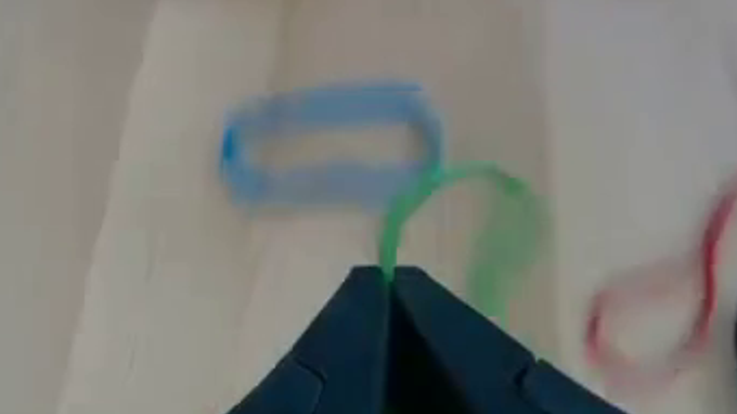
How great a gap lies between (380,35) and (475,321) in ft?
0.60

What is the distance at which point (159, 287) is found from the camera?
208 mm

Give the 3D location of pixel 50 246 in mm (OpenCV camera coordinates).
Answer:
(-99, 12, 210)

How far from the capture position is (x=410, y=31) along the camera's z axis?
0.839ft

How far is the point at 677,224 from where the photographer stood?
9.20 inches

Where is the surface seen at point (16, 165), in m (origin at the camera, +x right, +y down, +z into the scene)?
(-0.116, -0.013, 0.220)

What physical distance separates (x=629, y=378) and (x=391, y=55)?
0.423ft

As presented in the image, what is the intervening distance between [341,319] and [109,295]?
0.14 meters

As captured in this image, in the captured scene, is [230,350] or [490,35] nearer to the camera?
[230,350]

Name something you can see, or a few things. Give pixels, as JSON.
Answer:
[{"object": "green band", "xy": [469, 202]}]

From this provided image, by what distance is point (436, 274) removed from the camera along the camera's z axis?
0.718ft

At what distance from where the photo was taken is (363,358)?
74 millimetres

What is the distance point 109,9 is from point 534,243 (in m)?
0.17

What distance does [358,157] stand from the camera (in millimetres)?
232

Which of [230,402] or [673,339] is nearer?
[230,402]

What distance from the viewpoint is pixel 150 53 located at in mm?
242

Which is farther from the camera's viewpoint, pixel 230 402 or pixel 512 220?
pixel 512 220

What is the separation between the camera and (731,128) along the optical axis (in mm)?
251
